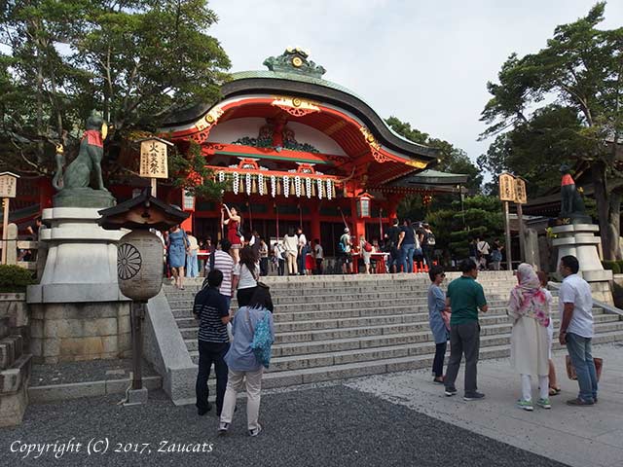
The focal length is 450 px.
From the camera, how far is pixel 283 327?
7.83 m

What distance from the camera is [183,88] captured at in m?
11.1

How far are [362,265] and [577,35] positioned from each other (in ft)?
37.3

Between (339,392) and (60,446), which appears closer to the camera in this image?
(60,446)

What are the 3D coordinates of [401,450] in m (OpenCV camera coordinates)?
(0.75, 1.82, 3.76)

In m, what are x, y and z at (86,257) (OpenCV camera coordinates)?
(-3.79, 0.40, 7.57)

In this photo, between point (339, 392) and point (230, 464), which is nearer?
point (230, 464)

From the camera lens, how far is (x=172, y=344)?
609 centimetres

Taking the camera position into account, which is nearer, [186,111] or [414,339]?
[414,339]

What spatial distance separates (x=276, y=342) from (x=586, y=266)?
11.0 m

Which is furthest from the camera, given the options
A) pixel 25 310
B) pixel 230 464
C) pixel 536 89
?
pixel 536 89

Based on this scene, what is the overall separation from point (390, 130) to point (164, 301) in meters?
11.3

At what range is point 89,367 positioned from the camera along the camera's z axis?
264 inches

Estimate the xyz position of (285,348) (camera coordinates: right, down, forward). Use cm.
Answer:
(-40, 178, 694)

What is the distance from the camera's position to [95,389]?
223 inches

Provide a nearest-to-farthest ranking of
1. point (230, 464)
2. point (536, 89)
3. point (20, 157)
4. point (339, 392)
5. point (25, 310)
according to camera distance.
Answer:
1. point (230, 464)
2. point (339, 392)
3. point (25, 310)
4. point (20, 157)
5. point (536, 89)

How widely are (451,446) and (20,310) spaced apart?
22.0 feet

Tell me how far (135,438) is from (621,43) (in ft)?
63.9

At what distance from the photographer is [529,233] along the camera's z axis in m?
16.0

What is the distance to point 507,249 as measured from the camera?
48.3 ft

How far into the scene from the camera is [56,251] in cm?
760

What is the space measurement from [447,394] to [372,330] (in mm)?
2843

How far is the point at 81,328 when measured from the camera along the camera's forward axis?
718 cm
